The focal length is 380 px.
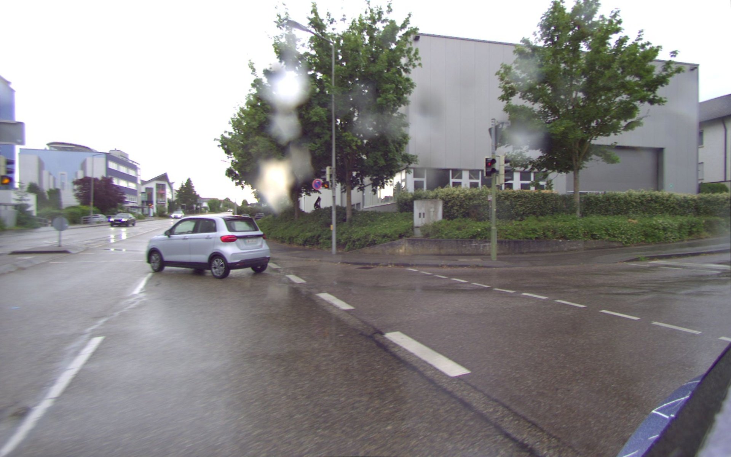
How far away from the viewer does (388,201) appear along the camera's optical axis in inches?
1066

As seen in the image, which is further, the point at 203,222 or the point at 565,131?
the point at 565,131

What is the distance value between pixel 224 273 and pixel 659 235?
14247mm

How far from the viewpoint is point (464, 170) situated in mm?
23753

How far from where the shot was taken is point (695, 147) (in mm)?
27281

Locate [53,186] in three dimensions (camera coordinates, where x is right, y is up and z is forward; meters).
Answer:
(-60.13, 7.22, 74.11)

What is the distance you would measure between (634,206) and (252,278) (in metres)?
14.9

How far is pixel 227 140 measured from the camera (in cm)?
3062

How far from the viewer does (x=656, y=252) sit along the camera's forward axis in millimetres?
10648

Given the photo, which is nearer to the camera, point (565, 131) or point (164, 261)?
point (164, 261)

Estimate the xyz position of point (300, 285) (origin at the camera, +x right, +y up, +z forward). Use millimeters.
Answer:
(-1343, -1313, 8475)

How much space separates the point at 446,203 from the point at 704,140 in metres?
32.3

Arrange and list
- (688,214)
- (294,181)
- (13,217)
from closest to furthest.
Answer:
1. (688,214)
2. (294,181)
3. (13,217)

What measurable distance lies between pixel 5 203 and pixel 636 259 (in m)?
42.6

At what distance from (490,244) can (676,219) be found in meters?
6.94

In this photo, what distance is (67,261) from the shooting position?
483 inches

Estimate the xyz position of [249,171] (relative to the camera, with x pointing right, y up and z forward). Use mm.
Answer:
(-6902, 3124, 23432)

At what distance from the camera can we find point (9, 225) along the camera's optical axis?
31.4 metres

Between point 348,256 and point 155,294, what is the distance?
712 cm

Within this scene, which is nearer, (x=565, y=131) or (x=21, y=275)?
(x=21, y=275)

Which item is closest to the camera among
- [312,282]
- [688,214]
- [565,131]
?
[312,282]

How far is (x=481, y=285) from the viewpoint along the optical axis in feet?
26.2

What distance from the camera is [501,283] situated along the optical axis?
8.06 metres
